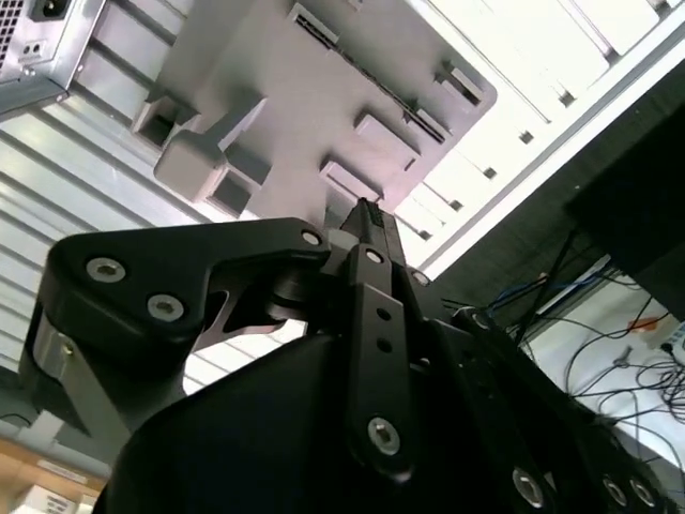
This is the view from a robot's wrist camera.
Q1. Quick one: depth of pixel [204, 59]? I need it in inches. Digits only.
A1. 12.6

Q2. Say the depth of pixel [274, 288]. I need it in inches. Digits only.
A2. 4.4

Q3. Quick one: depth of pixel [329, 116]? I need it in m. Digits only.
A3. 0.337

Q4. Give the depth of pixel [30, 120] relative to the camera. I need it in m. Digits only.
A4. 0.353

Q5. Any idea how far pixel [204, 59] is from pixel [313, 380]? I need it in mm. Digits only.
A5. 311

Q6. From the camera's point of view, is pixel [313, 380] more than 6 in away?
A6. No

